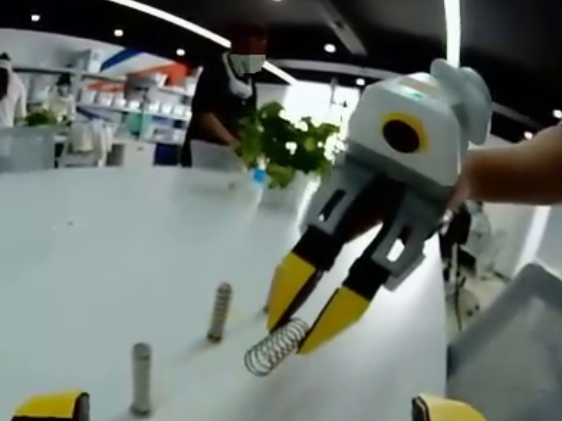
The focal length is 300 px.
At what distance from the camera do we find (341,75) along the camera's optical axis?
5.170 m

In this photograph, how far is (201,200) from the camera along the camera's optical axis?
0.832m

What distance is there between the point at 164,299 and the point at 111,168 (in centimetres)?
96.3

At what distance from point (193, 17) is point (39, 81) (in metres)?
2.582

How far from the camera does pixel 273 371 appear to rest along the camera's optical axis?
0.235 m

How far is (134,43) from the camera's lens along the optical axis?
4.264 meters

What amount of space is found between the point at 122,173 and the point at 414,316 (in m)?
1.029

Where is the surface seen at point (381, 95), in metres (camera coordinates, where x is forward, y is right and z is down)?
(0.155, 0.056, -0.065)

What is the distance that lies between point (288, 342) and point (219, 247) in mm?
356

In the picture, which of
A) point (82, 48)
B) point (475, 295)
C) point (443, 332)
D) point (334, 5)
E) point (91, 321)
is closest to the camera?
point (91, 321)

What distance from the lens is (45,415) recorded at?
56mm

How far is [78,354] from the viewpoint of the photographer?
183 millimetres

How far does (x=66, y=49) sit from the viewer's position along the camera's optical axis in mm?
3500

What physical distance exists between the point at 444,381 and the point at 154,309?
32.7 centimetres

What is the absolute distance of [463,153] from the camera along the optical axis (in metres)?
0.161

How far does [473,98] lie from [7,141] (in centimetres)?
119.7

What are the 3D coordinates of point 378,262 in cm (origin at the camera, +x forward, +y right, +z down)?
(17.4, 5.9, 3.0)

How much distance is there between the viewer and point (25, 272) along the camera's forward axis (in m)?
0.259

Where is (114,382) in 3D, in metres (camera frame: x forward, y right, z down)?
(0.170, -0.121, 0.122)

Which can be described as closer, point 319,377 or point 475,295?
point 319,377

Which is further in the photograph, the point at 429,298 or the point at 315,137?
the point at 315,137

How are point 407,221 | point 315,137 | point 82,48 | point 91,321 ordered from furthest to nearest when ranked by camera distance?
point 82,48, point 315,137, point 91,321, point 407,221

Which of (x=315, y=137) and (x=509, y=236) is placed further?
(x=509, y=236)
